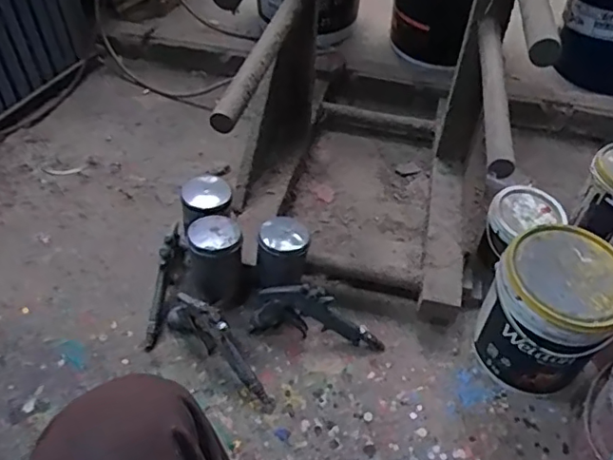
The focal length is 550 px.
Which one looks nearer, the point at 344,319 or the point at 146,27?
the point at 344,319

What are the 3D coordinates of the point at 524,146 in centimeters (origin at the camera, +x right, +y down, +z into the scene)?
(49.3, -18.8, 122.4)

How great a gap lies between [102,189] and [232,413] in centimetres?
54.2

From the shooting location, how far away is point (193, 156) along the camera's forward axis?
119.1 cm

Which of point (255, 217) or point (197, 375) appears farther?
point (255, 217)

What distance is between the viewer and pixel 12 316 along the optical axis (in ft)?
2.952

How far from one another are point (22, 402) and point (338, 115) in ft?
2.701

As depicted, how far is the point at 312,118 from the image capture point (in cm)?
121.0

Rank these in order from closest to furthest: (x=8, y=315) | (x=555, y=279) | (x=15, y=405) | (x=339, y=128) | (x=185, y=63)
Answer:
(x=555, y=279) < (x=15, y=405) < (x=8, y=315) < (x=339, y=128) < (x=185, y=63)

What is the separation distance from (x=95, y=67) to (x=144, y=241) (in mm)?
633

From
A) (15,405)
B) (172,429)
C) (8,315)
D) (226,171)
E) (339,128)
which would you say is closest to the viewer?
(172,429)

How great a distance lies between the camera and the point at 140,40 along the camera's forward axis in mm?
1439

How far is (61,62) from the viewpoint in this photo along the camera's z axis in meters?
1.641

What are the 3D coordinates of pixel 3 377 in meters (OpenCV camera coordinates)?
(-0.443, 0.216, 0.839)

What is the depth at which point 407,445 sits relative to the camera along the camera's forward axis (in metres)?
0.786

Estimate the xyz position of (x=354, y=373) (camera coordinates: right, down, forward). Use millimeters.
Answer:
(76, 223, 860)

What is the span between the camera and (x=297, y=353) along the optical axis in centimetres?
87.8

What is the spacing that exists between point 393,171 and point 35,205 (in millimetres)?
713

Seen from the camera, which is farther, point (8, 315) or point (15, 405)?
point (8, 315)

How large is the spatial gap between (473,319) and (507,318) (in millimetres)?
178

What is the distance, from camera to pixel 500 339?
80.5cm

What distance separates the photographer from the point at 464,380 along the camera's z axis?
0.862 m

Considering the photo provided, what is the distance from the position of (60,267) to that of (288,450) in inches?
19.73
